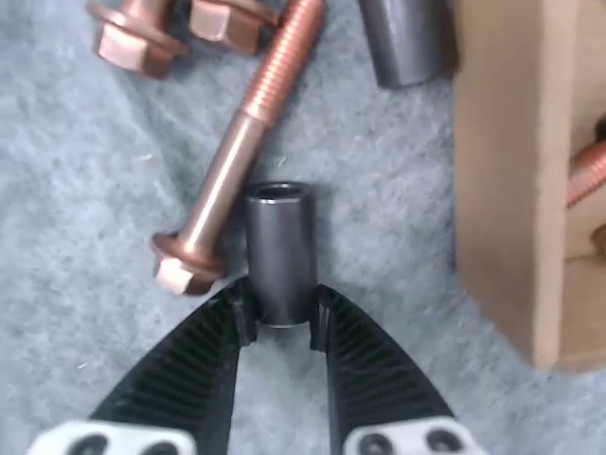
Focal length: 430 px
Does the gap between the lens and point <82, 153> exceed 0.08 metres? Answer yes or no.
Yes.
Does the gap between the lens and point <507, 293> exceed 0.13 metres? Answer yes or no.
No.
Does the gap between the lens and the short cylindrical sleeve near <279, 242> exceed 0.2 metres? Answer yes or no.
No.
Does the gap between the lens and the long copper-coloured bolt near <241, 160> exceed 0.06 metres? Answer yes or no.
Yes.
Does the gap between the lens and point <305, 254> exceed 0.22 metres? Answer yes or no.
No.
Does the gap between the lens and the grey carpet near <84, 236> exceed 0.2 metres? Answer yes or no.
No.
